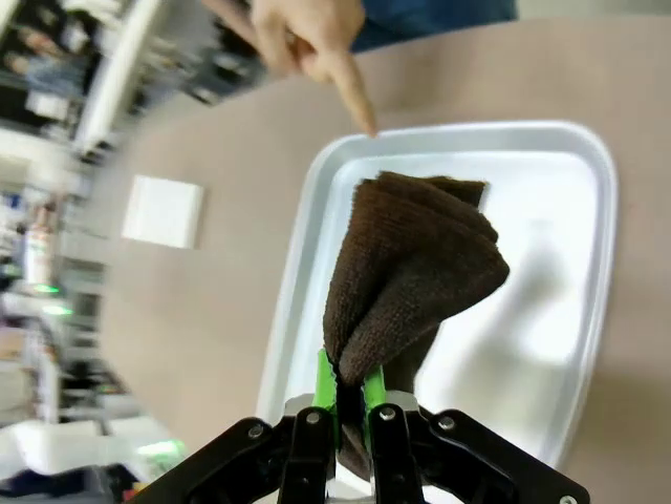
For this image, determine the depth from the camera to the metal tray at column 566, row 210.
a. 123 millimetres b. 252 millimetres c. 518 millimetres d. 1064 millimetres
b.
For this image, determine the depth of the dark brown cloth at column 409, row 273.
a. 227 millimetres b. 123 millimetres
b.
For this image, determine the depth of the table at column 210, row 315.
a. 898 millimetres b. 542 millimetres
b.
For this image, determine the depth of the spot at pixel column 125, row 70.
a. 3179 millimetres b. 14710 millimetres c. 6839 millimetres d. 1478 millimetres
d.
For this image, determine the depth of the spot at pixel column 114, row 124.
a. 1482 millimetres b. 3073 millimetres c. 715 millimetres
a.
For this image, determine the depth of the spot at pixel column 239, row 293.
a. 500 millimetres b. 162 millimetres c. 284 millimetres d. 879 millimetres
a.
